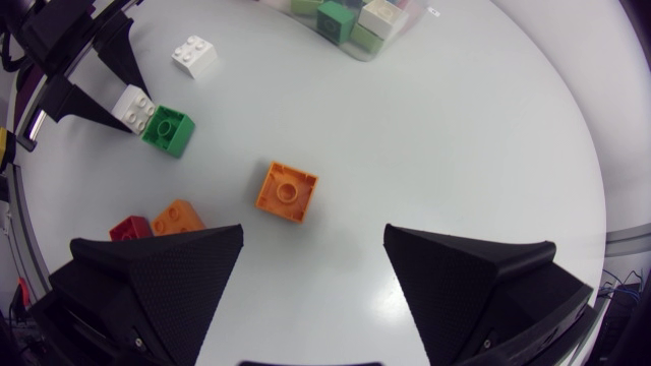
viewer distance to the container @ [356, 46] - 18.3 cm.
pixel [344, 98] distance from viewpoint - 18.6 cm.
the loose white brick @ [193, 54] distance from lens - 16.5 cm.
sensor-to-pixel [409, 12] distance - 15.3 cm.
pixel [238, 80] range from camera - 18.3 cm.
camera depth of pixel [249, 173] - 16.5 cm.
